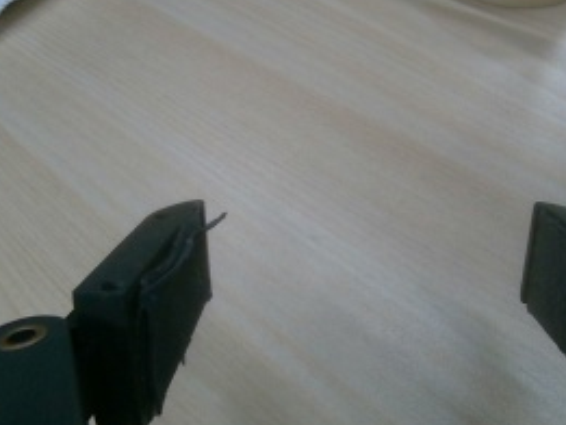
Along the viewing direction, how far away is the point at (x=269, y=228)? In centimetres, please.
The camera is 14.5 centimetres from the point at (x=269, y=228).
Please tell me the depth of the point at (x=174, y=170) as seen from the camera. In centimetres, please.
About 16.3 centimetres.
Depth reading at the point at (x=528, y=202)? In centimetres, please.
I'd estimate 13.5 centimetres.
How far into the scene is the point at (x=191, y=170), counting from the camera? In centimetres, please.
Roughly 16.2 centimetres.
